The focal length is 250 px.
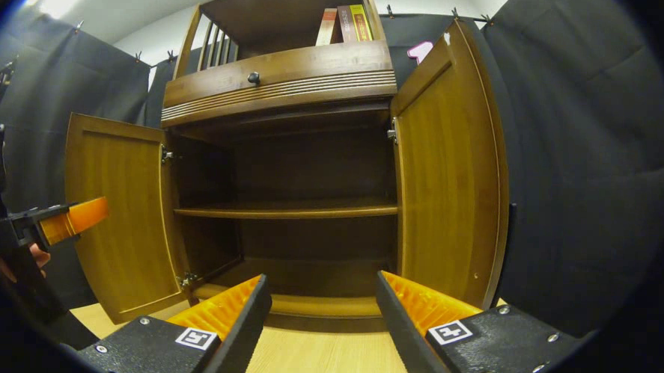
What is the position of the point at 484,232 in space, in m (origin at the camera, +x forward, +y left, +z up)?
(0.173, -0.132, -0.048)

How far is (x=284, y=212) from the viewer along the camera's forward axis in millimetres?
483

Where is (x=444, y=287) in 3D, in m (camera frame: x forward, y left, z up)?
(0.241, -0.135, -0.140)

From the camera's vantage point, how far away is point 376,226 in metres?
0.883

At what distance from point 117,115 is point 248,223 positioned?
1.008m

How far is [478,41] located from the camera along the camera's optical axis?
2.793ft

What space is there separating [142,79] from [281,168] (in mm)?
1199

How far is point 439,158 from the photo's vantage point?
258mm

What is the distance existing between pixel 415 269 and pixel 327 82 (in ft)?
1.413

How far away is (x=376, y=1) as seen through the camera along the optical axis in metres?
0.950

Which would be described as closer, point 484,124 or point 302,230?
point 484,124

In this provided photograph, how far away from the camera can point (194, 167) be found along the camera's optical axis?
25.61 inches

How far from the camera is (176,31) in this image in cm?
111.4

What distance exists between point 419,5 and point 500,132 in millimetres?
1395

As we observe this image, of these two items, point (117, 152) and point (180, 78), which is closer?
point (117, 152)

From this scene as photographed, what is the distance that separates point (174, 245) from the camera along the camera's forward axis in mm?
541

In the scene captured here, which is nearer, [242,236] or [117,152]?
[117,152]

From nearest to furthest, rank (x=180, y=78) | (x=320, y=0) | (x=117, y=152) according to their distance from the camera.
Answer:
1. (x=117, y=152)
2. (x=180, y=78)
3. (x=320, y=0)

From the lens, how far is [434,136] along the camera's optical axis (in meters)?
0.262

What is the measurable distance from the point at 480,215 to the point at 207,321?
0.214m

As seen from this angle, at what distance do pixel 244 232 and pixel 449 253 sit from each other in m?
0.891

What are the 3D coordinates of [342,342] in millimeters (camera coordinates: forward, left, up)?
(493, -37, -460)

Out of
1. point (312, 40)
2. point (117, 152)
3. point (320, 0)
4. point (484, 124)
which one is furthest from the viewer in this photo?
point (312, 40)
